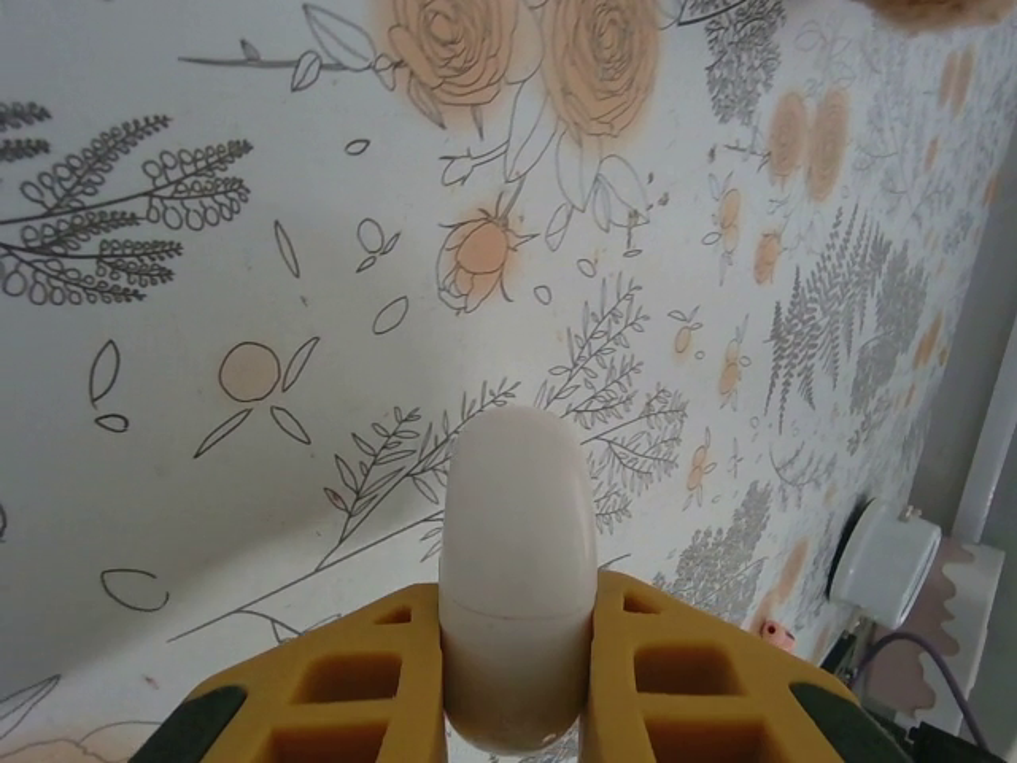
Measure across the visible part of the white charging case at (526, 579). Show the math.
True size ≈ 2.0 cm
Endpoints: (439, 579), (596, 579)
Size in pixels = 596 - 439 = 157 px
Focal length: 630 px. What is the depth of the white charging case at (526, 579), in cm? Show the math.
Depth = focal length * true size / size in pixels = 630 * 2.0 / 157 = 8.0 cm
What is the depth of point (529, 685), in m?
0.076
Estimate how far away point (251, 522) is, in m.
0.098
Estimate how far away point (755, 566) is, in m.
0.304
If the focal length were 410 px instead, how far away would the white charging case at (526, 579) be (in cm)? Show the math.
Depth = focal length * true size / size in pixels = 410 * 2.0 / 157 = 5.2 cm
